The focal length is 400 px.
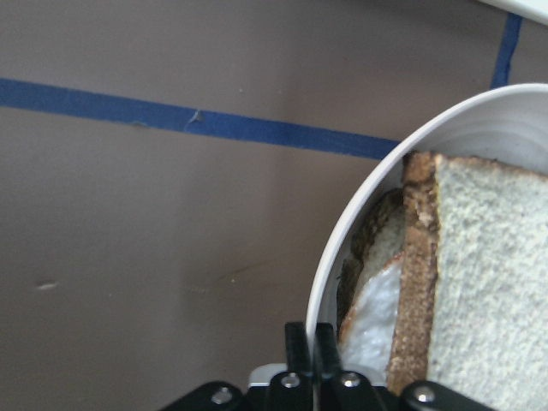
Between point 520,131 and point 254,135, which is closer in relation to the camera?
point 254,135

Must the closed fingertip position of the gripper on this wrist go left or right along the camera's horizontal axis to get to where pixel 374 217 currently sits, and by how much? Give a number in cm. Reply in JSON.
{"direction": "right", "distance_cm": 3.2}

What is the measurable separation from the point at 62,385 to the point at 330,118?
16.5cm

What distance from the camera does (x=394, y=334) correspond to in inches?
6.23

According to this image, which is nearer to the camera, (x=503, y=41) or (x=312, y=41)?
(x=312, y=41)

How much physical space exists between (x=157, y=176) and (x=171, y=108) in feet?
0.092

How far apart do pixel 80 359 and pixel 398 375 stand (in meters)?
0.133

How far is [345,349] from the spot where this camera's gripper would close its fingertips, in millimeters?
24

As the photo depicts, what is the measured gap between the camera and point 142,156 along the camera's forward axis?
0.522 ft

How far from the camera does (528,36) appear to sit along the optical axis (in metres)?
0.191

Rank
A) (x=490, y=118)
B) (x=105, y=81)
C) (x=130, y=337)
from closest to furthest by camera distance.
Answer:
(x=105, y=81), (x=130, y=337), (x=490, y=118)

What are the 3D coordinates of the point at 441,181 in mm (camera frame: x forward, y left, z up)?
(156, -65, 9)

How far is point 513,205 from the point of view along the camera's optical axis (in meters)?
0.164

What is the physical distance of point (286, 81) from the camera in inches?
6.57

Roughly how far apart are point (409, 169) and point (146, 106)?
0.108 m

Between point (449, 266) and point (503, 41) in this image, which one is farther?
point (503, 41)

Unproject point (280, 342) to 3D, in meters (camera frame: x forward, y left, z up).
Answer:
(0.192, -0.001, -0.067)

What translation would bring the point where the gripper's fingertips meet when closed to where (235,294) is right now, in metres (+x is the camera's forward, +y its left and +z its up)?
(0.021, 0.031, 0.017)

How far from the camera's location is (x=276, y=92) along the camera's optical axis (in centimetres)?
16.7

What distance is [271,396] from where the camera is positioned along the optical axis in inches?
4.22

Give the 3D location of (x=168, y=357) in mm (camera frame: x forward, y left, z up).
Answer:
(180, 50, -69)

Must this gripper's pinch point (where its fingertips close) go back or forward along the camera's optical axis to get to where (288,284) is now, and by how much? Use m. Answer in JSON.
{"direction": "forward", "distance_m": 0.026}

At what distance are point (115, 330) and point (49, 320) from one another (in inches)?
1.03

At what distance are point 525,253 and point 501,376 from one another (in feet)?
0.171

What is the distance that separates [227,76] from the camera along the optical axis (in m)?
0.161

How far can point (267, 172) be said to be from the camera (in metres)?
0.173

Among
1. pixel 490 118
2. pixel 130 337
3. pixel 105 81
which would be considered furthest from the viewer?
pixel 490 118
